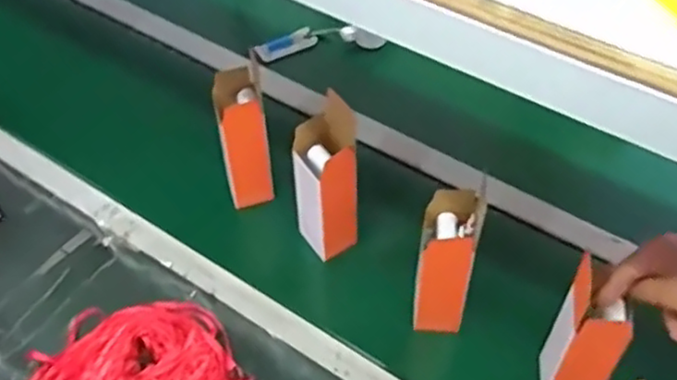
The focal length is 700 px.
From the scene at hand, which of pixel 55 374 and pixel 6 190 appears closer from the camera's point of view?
pixel 55 374

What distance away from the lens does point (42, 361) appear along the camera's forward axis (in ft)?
2.734

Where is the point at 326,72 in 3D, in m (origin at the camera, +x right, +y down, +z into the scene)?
(-0.022, -0.212, 1.256)

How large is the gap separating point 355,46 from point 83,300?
62.5cm

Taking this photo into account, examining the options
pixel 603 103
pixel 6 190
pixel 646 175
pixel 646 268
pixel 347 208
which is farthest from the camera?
pixel 646 175

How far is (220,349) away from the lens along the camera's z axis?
2.782ft

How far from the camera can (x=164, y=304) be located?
0.882 metres

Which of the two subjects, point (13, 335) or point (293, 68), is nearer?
point (13, 335)

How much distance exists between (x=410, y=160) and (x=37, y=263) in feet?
1.819

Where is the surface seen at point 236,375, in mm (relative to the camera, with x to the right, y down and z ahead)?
(-121, 221, 828)

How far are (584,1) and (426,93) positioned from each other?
83.9cm

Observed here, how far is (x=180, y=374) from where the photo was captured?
80.9 cm

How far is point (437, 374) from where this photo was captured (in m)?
0.943

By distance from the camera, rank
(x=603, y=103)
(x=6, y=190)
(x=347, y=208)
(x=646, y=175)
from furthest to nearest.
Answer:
(x=646, y=175), (x=6, y=190), (x=347, y=208), (x=603, y=103)

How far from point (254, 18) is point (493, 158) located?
756 mm

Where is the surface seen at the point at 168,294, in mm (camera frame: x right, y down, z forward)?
(-224, 138, 919)

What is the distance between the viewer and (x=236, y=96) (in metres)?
0.906

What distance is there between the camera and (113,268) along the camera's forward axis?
950 mm

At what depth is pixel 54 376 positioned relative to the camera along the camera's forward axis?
2.674 feet

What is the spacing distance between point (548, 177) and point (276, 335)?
1.988 feet

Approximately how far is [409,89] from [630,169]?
402 mm

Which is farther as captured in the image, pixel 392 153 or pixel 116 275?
pixel 392 153

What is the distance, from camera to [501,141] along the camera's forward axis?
1259 millimetres
